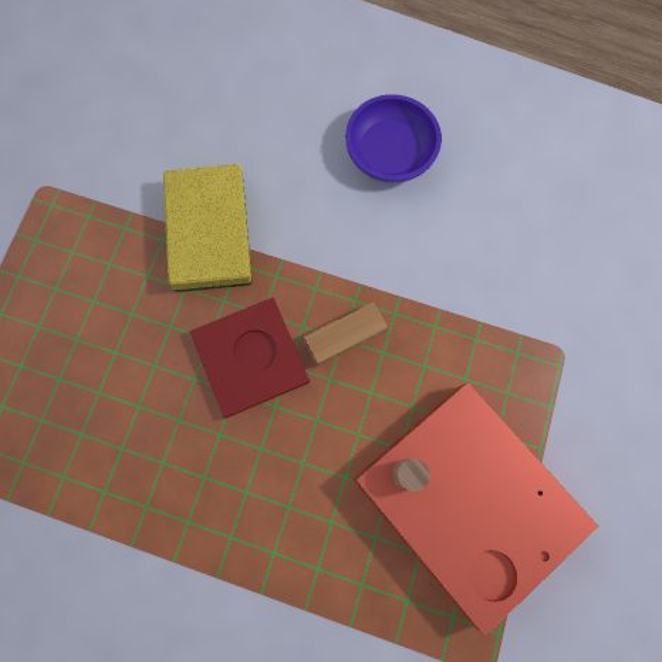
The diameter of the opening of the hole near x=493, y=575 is 3.8 centimeters.
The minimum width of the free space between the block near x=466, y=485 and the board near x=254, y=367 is 8.8 centimeters.
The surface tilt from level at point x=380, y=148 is 0°.
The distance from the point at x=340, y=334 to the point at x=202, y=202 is 17.8 centimeters.
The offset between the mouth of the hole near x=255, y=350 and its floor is 0.5 centimeters.
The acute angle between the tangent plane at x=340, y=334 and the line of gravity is 90°.
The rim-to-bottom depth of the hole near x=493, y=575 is 0.8 centimeters.
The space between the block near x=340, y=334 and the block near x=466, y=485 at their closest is 7.9 centimeters.
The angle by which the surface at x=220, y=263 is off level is 0°.
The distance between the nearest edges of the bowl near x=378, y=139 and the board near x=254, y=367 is 15.0 centimeters.
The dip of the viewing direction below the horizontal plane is 76°.
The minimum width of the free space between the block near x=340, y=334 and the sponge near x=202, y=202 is 7.4 centimeters.
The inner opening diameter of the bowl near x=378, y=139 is 8.3 centimeters.
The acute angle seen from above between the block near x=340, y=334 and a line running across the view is 28°.
